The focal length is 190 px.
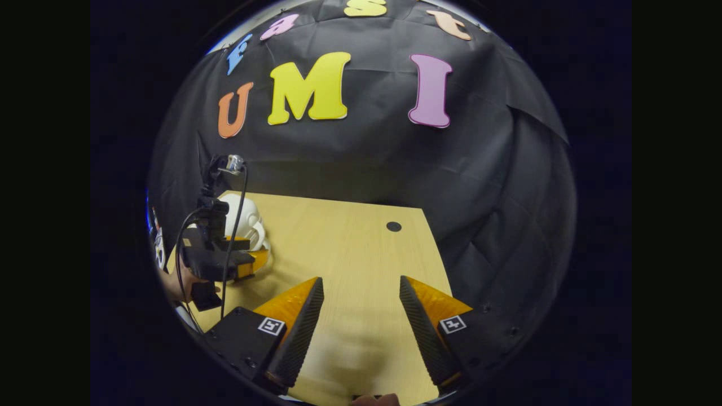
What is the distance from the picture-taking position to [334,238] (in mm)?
597

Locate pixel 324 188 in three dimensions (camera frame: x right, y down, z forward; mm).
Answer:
(-137, -159, 783)

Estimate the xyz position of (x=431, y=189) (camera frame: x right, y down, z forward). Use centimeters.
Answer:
(31.3, -14.7, 71.9)

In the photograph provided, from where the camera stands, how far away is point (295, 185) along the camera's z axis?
0.81m

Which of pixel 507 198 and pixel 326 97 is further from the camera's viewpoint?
pixel 507 198

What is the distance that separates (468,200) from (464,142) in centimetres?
30.6

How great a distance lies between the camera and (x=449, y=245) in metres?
0.93

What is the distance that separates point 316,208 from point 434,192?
0.50 meters

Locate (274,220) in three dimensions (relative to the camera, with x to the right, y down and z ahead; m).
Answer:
(-0.321, -0.001, 0.678)

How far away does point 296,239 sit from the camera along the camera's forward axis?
587 millimetres

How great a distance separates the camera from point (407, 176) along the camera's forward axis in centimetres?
69.4

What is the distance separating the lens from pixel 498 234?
2.532 ft

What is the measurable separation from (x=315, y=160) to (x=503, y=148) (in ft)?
2.79

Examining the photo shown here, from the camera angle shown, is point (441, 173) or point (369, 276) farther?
point (441, 173)

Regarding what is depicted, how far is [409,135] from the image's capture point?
0.58 metres

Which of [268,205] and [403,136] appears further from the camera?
[268,205]

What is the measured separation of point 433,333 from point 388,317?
34.5cm

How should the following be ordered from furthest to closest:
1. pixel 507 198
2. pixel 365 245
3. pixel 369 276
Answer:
pixel 507 198 → pixel 365 245 → pixel 369 276

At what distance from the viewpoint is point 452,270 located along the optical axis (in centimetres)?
108.5

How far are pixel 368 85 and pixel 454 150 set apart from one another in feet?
1.41

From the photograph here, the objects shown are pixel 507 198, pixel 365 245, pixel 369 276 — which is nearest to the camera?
pixel 369 276

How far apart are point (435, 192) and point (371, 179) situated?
0.28 m

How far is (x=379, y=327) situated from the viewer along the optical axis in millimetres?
338
